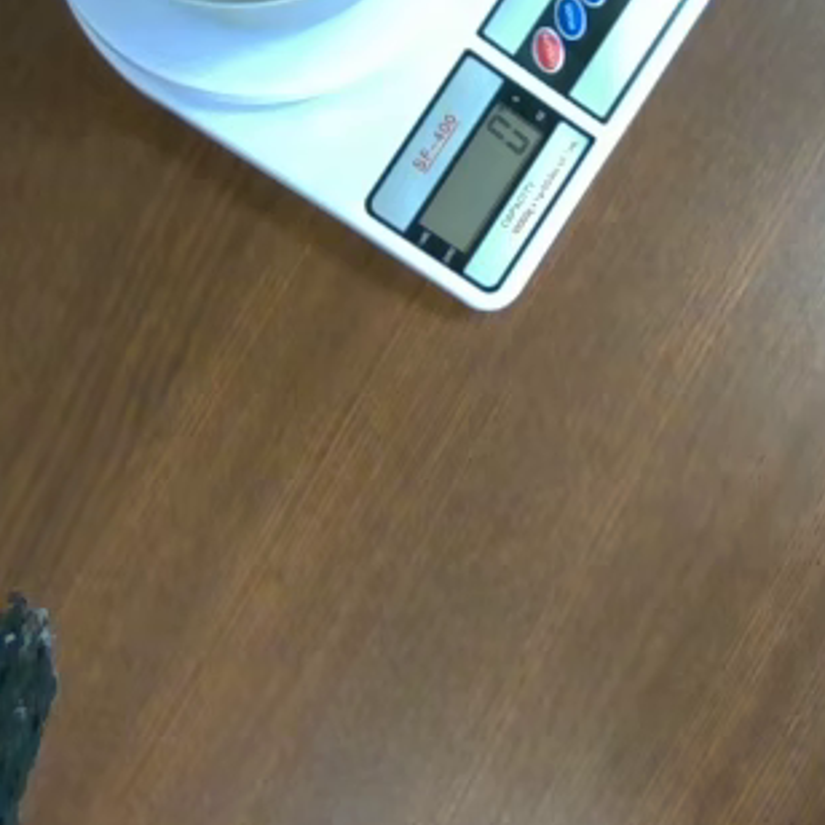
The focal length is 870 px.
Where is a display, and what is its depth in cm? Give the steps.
Location: (507, 137)
Edges: (443, 238), (521, 116)
Apparent size = √((521 - 443)² + (238 - 116)²) = 145 px
Physical size ≈ 5.2 cm
Depth = focal length × physical size / apparent size = 870 × 5.2 / 145 = 31.2 cm
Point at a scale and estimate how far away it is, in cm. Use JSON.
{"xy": [435, 108], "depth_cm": 30.4}
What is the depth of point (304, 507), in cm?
31.9
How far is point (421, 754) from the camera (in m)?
0.32
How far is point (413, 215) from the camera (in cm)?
30.4
